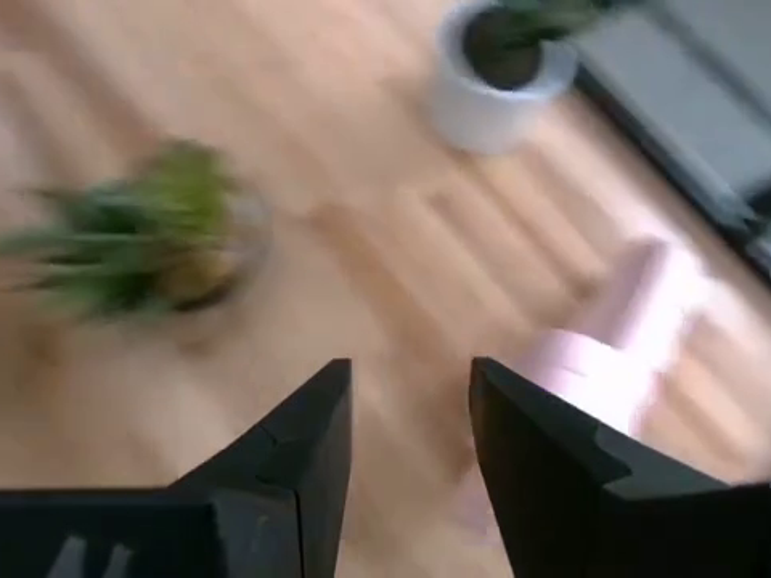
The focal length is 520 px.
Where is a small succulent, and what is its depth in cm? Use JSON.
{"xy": [124, 249], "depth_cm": 27.8}
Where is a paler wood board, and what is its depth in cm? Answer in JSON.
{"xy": [445, 249], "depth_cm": 41.6}
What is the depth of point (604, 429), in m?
0.073
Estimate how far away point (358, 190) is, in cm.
42.4
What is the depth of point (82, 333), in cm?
36.2
